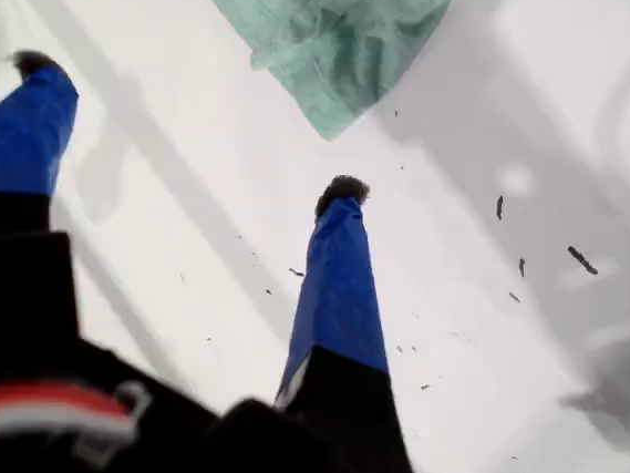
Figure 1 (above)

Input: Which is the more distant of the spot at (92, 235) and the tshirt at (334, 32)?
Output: spot at (92, 235)
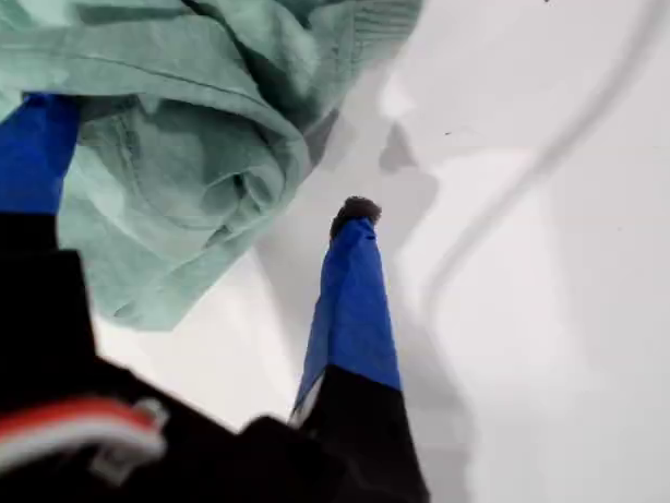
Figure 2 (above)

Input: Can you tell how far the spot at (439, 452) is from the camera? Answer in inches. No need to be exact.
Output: 10
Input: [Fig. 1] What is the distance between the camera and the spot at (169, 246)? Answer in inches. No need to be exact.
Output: 15
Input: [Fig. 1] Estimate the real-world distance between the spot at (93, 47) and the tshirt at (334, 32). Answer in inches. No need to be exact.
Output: 7
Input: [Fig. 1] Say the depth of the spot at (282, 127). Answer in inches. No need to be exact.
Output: 12
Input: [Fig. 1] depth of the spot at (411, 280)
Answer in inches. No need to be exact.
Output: 11
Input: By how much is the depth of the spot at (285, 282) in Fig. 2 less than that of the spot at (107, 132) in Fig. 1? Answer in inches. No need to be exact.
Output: 6
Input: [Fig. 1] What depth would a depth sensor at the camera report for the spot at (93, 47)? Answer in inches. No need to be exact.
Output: 14
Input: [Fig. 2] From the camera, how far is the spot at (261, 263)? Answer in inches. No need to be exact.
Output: 9
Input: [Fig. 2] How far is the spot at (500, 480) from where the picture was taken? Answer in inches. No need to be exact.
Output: 10
